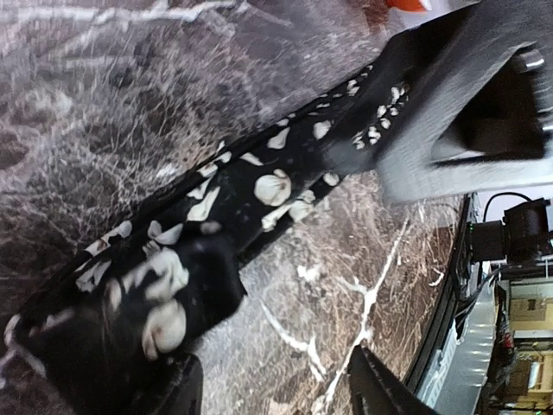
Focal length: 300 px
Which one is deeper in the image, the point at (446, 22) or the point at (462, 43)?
point at (446, 22)
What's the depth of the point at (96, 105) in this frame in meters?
0.099
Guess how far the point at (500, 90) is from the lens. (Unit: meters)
0.076
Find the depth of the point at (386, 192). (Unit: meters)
0.075
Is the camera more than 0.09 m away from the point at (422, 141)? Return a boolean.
False
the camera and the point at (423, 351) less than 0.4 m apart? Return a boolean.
True
